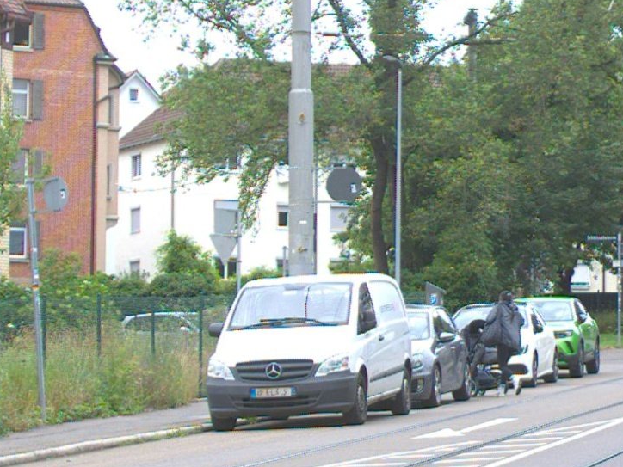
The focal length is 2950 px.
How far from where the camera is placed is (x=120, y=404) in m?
36.8

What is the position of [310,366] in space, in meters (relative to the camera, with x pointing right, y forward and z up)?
(-0.02, 35.30, -1.58)

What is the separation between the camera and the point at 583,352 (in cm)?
5165

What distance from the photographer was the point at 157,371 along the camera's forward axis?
39.2 m

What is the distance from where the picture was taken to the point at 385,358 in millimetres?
35473

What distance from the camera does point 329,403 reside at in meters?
35.2

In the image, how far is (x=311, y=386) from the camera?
116 ft

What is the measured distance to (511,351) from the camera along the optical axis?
45.1 meters

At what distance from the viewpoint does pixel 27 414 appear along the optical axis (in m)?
32.4

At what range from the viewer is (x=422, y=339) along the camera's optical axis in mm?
37630
